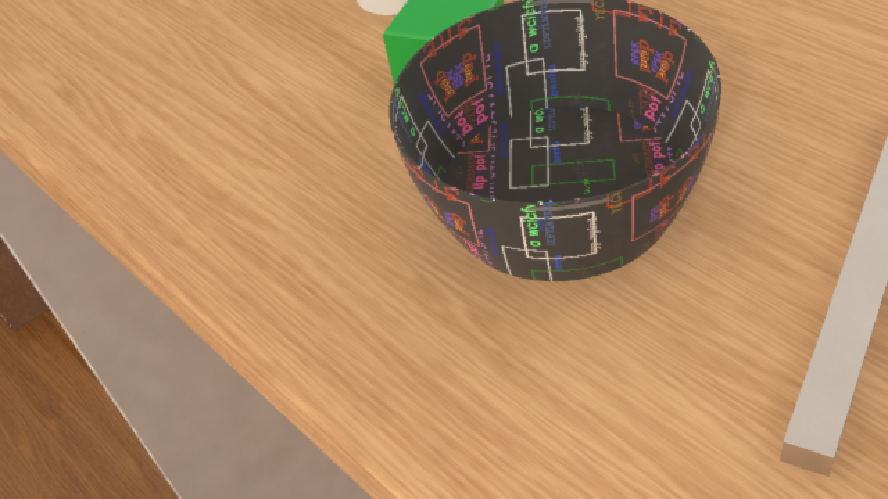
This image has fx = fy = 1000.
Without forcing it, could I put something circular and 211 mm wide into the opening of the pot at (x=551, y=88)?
No.
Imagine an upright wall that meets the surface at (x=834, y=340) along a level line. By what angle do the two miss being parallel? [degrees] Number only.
90
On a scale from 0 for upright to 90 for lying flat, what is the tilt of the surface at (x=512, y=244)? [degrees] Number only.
14
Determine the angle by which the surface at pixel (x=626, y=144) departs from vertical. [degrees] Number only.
90
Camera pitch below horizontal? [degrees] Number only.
46
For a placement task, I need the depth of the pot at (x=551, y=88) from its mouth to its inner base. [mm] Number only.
51
